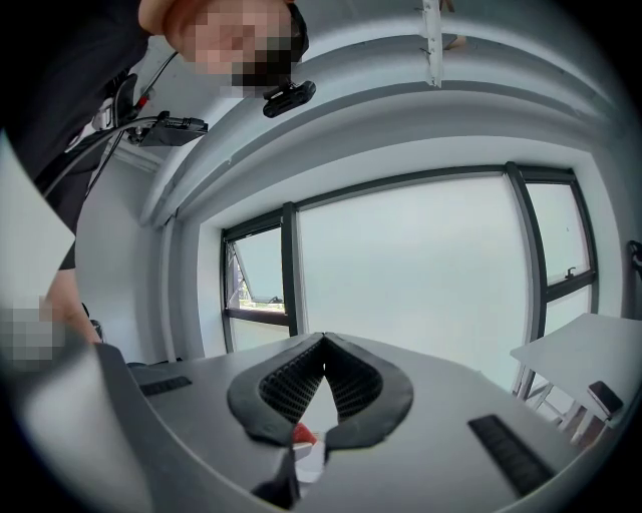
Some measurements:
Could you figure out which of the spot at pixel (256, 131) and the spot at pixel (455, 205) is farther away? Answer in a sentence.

The spot at pixel (455, 205) sits farther back.

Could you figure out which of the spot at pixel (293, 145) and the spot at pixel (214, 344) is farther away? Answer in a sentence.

The spot at pixel (214, 344) sits farther back.

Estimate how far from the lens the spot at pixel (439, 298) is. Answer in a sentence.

The camera is 0.741 m from the spot at pixel (439, 298).

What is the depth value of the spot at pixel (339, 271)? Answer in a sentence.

I'd estimate 0.992 m.

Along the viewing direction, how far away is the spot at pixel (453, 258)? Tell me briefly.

Maybe 0.726 m.

